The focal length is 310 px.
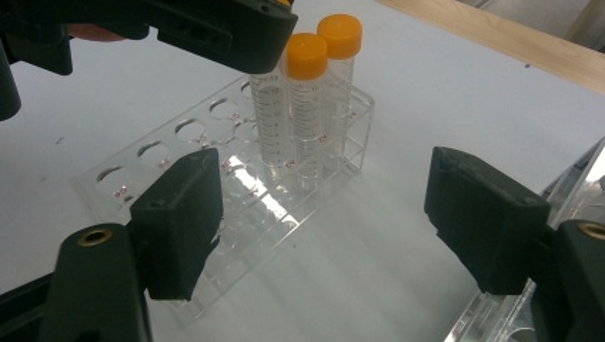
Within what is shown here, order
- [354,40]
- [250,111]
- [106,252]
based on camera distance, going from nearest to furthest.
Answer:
[106,252] → [354,40] → [250,111]

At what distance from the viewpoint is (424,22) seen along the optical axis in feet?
1.262

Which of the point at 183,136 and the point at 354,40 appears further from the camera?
the point at 183,136

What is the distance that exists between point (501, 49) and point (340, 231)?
0.985ft

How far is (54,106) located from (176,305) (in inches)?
9.59

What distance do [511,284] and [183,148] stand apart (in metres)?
0.159

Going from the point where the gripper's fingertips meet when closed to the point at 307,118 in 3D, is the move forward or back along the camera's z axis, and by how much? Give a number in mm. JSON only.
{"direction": "forward", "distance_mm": 49}

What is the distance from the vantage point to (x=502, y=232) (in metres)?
0.073

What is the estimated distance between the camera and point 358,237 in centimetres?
21.1

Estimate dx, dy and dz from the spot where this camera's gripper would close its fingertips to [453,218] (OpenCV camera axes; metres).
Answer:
(0.035, 0.007, -0.023)

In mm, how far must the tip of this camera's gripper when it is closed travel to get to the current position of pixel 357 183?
127

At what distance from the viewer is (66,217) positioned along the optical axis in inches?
9.07

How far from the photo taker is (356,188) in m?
0.233

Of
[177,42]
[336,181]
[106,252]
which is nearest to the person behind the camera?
[106,252]

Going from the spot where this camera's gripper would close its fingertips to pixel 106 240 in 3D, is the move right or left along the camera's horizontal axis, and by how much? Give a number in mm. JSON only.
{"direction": "left", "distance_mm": 50}

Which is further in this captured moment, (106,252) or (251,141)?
(251,141)

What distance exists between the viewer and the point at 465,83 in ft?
0.953

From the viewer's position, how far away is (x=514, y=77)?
291mm

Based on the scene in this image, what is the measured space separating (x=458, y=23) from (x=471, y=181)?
38.0cm

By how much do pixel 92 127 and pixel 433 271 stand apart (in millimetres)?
306

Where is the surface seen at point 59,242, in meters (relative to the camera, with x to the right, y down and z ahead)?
(-0.173, 0.051, 0.219)

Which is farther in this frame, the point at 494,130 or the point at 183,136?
the point at 494,130

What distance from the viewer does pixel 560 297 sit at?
65 millimetres

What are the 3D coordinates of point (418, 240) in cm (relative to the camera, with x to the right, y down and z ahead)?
(7.8, 4.7, 20.8)

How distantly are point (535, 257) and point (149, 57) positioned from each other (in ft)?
1.221

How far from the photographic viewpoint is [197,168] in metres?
0.085

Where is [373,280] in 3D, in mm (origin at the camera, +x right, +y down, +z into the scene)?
(45, 69, 195)
